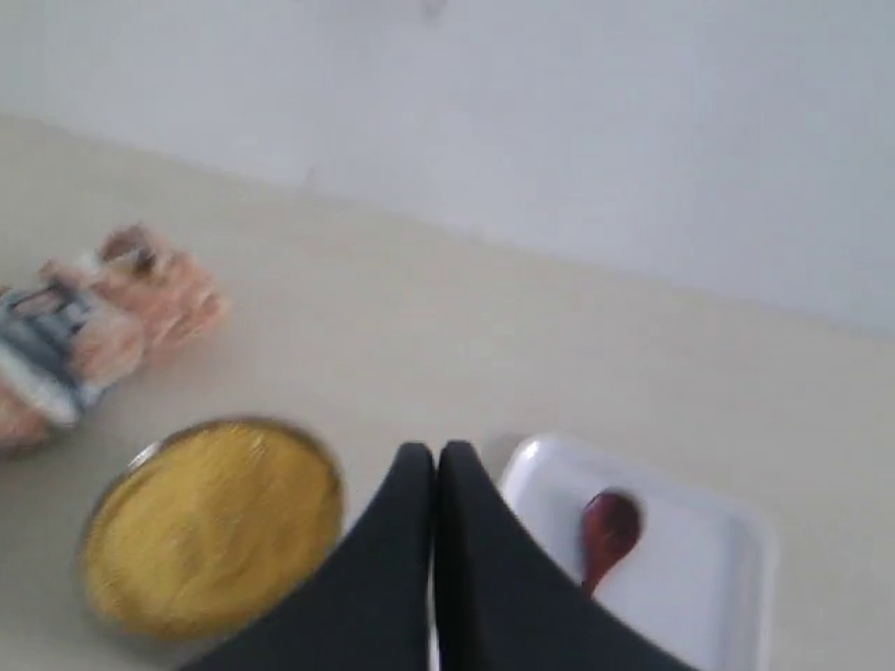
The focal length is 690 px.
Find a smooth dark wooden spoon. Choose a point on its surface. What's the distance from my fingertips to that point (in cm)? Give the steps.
Where the fingertips would meet: at (441, 488), depth ≈ 12.0 cm
Smooth dark wooden spoon: at (610, 517), depth ≈ 49.2 cm
Ahead = object depth − fingertip depth = 49.2 − 12.0 = 37.2 cm
Right of the fingertips ≈ 11.8 cm
Down from the fingertips ≈ 11.9 cm
Total distance = √(ahead² + right² + down²) = √(37.2² + 11.8² + 11.9²) = 40.8 cm
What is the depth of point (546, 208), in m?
0.754
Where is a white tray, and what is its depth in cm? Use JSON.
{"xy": [694, 586], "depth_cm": 46.6}
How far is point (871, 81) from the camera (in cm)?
56.7
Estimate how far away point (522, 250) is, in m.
0.768
